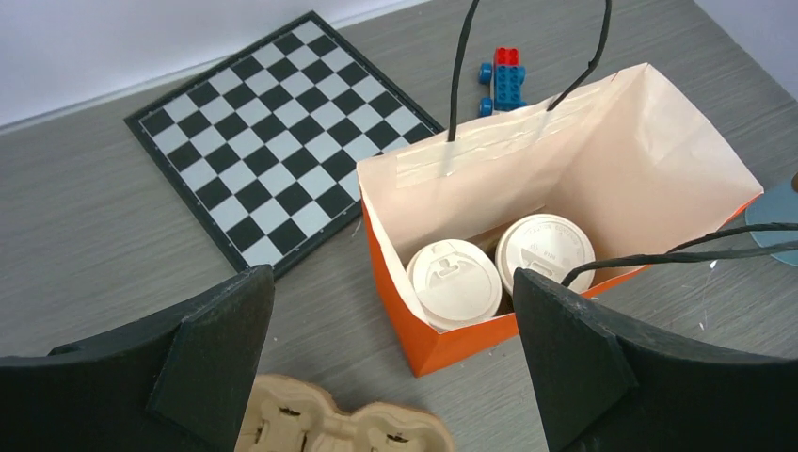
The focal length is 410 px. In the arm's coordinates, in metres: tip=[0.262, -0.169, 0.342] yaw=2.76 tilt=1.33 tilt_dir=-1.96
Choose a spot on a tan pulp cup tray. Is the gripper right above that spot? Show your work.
Tan pulp cup tray: at (295, 421)
Going straight down, the gripper lands at: (387, 375)
Error right in the image ~ -0.089 m
Error up in the image ~ -0.046 m
Image right, in the arm's axes = (cos(yaw), sin(yaw)) = (cos(2.76), sin(2.76)) = (-0.928, 0.372)
Image up, in the arm's axes = (-sin(yaw), cos(yaw)) = (-0.372, -0.928)
Move = error right * image right + error up * image up = -0.089 * (-0.928, 0.372) + (-0.046) * (-0.372, -0.928) = (0.100, 0.010) m
New position = tip + move = (0.262, -0.169) + (0.100, 0.010) = (0.362, -0.159) m
Distance to move = sqrt(0.100**2 + 0.010**2) = 0.100 m
Lined up (within 0.02 m)? 0.100 >= 0.02, so no
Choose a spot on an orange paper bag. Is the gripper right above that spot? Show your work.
Orange paper bag: at (619, 162)
Going straight down, the gripper lands at: (387, 375)
Error right in the image ~ 0.182 m
Error up in the image ~ 0.140 m
Image right, in the arm's axes = (cos(yaw), sin(yaw)) = (cos(2.76), sin(2.76)) = (-0.928, 0.372)
Image up, in the arm's axes = (-sin(yaw), cos(yaw)) = (-0.372, -0.928)
Move = error right * image right + error up * image up = 0.182 * (-0.928, 0.372) + 0.140 * (-0.372, -0.928) = (-0.221, -0.062) m
New position = tip + move = (0.262, -0.169) + (-0.221, -0.062) = (0.041, -0.231) m
Distance to move = sqrt((-0.221)**2 + (-0.062)**2) = 0.230 m
Lined up (within 0.02 m)? 0.230 >= 0.02, so no
